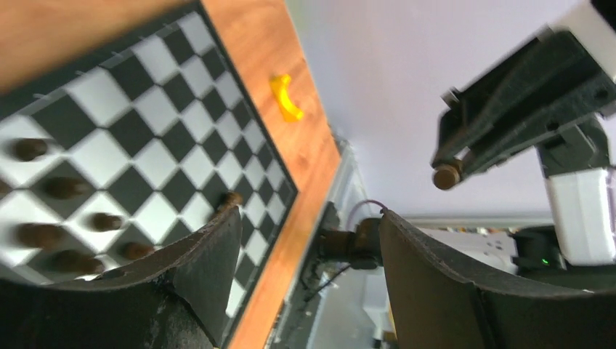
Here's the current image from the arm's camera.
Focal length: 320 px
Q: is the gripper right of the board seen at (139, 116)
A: Yes.
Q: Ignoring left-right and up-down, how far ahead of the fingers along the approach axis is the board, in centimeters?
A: 13.9 cm.
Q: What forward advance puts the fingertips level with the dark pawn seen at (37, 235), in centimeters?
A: 1.7 cm.
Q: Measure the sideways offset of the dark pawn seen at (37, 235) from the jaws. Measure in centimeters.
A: Left 17.9 cm.
